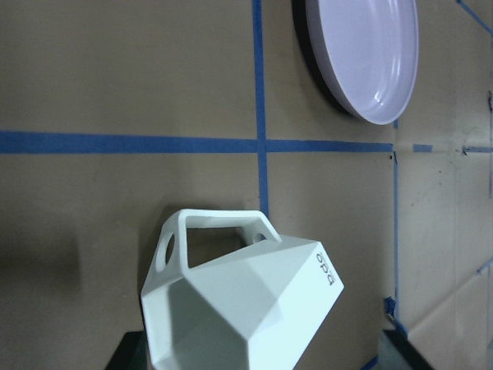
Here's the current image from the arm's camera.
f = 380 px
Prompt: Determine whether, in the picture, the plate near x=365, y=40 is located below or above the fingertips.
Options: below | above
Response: above

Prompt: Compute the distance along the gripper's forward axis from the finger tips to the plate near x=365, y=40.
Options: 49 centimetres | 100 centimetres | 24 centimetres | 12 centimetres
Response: 24 centimetres

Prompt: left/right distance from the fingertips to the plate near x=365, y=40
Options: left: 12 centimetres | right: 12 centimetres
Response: right: 12 centimetres

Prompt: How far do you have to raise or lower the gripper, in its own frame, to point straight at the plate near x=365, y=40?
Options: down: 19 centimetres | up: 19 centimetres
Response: up: 19 centimetres

